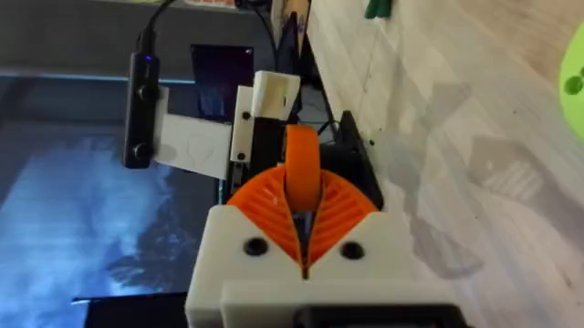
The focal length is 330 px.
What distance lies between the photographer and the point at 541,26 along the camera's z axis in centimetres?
21.3

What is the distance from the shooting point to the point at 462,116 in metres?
0.286

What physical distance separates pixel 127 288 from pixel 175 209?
575 millimetres

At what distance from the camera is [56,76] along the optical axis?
2645mm

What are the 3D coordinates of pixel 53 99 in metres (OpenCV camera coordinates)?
(-1.861, -0.460, 2.554)

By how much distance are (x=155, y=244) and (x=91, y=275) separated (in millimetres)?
400

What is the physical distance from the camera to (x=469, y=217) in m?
0.277

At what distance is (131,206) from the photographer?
90.79 inches

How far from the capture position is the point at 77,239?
2138 mm

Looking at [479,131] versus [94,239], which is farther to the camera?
[94,239]

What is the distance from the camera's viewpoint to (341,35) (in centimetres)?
61.0

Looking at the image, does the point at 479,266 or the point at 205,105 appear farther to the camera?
the point at 205,105

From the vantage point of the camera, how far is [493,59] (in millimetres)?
253

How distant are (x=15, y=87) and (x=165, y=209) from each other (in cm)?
151.5

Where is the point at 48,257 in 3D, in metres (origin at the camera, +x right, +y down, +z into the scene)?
(-1.522, 0.604, 2.050)

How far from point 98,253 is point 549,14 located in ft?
8.198

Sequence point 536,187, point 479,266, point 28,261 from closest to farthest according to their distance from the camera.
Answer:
point 536,187 → point 479,266 → point 28,261

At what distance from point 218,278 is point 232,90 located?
2.155 m

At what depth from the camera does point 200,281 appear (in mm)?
119

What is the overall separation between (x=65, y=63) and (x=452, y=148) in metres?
3.236

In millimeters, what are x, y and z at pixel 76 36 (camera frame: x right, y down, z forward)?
(-1858, -1040, 2815)

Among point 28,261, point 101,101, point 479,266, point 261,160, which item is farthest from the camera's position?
point 101,101

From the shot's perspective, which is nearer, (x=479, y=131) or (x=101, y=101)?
(x=479, y=131)
